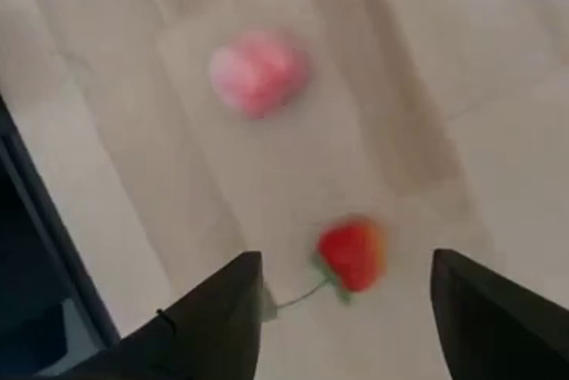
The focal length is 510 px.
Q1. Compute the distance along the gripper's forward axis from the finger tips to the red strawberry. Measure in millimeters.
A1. 74 mm

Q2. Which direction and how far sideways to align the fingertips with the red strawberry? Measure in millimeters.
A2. Right: 9 mm

